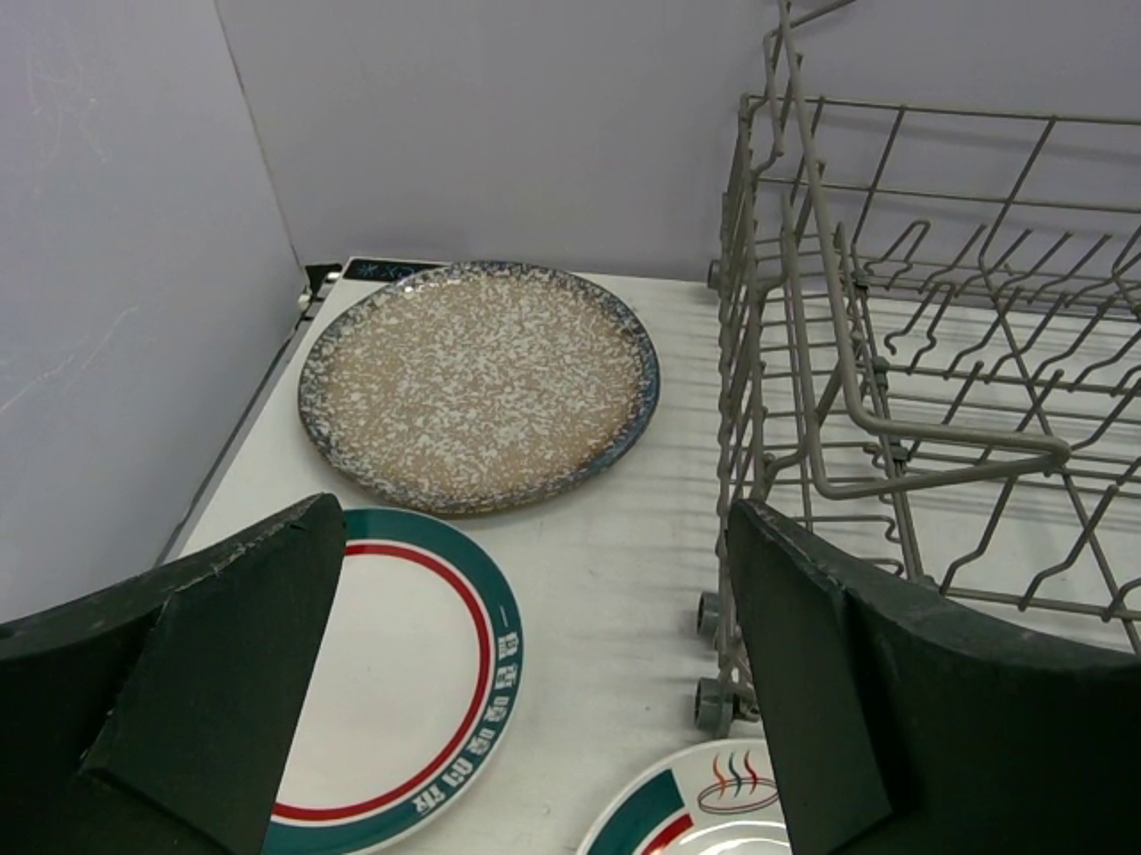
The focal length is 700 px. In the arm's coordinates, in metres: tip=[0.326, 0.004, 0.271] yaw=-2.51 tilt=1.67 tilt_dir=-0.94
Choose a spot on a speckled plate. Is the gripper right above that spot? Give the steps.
Speckled plate: pixel (482, 387)
Spot straight below the gripper: (534, 851)
Error right in the image ~ -0.050 m
Error up in the image ~ 0.315 m
Image right, in the arm's axes = (cos(yaw), sin(yaw)) = (cos(-2.51), sin(-2.51)) = (-0.807, -0.590)
Image up, in the arm's axes = (-sin(yaw), cos(yaw)) = (0.590, -0.807)
Move = error right * image right + error up * image up = -0.050 * (-0.807, -0.590) + 0.315 * (0.590, -0.807) = (0.226, -0.225) m
Goal = tip + move = (0.326, 0.004) + (0.226, -0.225) = (0.552, -0.221) m
Distance to move = sqrt(0.226**2 + (-0.225)**2) = 0.319 m
Lined up (within 0.02 m)? 0.319 >= 0.02, so no
